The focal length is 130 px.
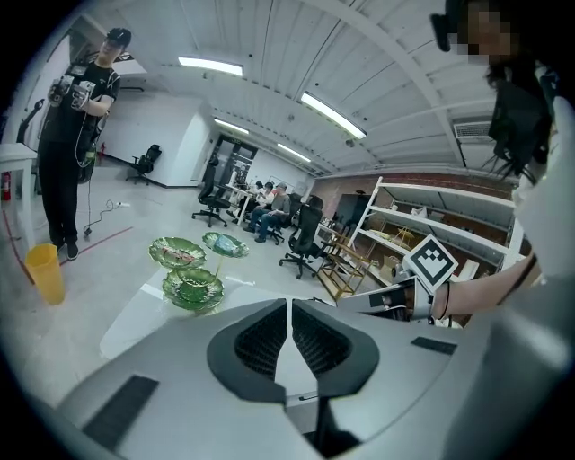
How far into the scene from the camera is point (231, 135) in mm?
4401

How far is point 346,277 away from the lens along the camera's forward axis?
2.10 m

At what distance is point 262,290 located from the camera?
69.1cm

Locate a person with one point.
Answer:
[77, 135]

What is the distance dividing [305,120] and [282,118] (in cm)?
65.7

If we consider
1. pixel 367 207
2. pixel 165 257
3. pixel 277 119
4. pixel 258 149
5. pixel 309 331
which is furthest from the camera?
pixel 258 149

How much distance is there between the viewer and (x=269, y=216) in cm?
252.0

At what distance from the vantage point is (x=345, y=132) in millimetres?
2466

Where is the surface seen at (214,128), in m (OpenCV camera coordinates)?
(-2.834, -3.953, 3.982)

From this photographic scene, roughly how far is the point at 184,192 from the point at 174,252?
168.50 inches

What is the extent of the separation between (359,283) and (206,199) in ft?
8.99

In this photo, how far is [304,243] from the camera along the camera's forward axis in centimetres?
185.5

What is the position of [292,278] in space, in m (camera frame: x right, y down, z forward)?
(0.041, 0.630, 1.820)

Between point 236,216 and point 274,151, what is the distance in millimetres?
3329

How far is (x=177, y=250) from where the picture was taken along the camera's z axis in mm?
409

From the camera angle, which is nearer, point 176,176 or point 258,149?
point 176,176

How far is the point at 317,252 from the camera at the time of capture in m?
1.93

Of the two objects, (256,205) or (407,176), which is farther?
(256,205)
